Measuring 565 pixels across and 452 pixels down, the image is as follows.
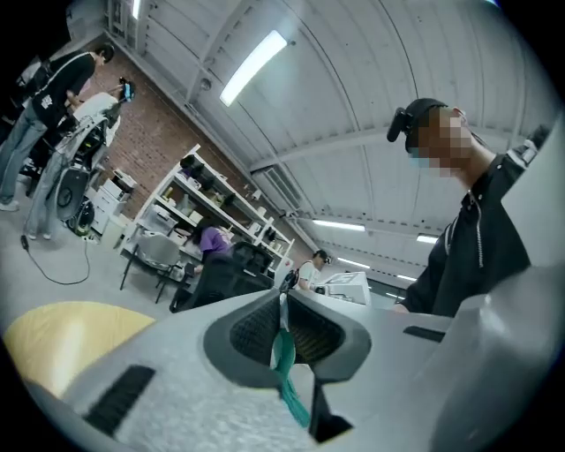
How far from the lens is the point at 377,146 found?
138.0 cm

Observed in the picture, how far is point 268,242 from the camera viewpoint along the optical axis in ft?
10.39

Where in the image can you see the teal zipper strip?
(284, 354)

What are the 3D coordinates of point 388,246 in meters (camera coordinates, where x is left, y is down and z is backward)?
(-2.952, 0.611, -3.108)

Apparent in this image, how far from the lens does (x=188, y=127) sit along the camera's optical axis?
6.582 feet

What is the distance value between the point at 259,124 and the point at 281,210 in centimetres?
235.1

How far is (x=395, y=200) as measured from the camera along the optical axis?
74.84 inches

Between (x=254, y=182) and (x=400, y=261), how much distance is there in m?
5.00

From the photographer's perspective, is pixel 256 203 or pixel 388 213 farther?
pixel 256 203

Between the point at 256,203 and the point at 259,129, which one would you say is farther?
the point at 256,203

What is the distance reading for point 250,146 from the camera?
101.90 inches

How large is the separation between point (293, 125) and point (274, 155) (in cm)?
60.8

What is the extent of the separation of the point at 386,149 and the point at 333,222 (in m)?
1.74

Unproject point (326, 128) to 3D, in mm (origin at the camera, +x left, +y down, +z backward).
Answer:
(-600, -1330, -1554)

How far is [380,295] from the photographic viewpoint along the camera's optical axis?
4349mm

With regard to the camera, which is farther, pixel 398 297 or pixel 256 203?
pixel 398 297

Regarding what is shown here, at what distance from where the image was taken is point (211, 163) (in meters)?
2.50

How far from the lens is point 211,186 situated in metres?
2.00
